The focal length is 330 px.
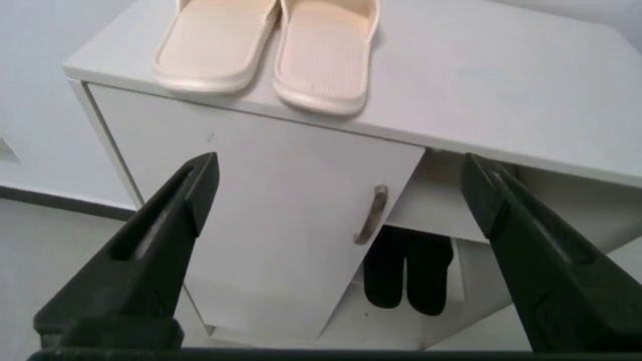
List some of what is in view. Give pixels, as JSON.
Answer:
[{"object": "metal handle", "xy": [372, 214]}, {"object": "cream slippers", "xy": [323, 58]}]

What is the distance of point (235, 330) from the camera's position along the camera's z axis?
71.3 centimetres

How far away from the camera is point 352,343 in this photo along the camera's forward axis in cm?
66.4
